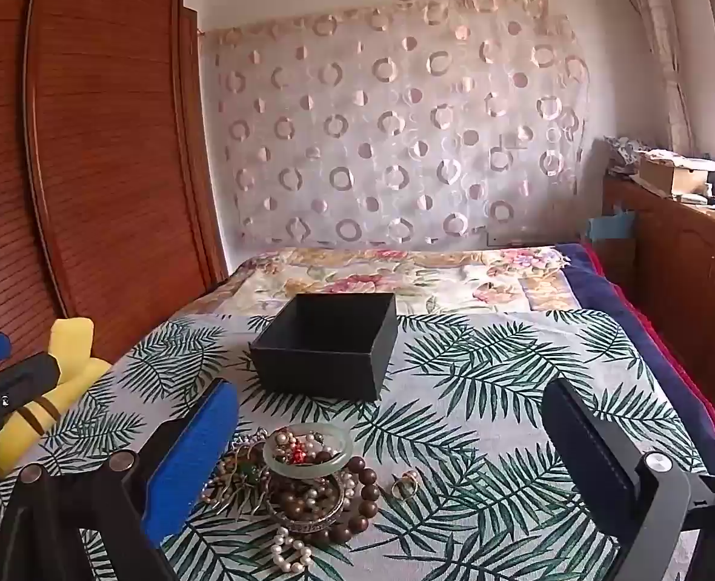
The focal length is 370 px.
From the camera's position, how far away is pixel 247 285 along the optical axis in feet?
4.350

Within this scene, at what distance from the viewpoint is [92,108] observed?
0.811 meters

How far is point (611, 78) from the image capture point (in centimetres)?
156.1

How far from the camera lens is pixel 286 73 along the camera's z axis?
1.961m

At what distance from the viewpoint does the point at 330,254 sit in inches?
63.80

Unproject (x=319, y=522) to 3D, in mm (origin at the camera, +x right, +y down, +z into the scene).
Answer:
(-29, 156, 216)

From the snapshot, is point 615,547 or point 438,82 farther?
point 438,82

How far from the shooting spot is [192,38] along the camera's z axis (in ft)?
5.985

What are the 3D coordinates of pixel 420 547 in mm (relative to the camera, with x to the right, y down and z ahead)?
(38, 171, 203)

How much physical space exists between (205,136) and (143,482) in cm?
258.2

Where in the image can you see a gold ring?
[405,485]

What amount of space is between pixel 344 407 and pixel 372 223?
1.968 m

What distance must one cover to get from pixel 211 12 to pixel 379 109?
1415 mm

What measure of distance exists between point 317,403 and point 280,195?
2100 mm

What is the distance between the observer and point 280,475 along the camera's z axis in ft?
0.863

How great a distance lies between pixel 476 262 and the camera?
4.558 ft

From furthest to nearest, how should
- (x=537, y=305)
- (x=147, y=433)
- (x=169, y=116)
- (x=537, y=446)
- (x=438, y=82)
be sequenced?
(x=438, y=82)
(x=169, y=116)
(x=537, y=305)
(x=147, y=433)
(x=537, y=446)
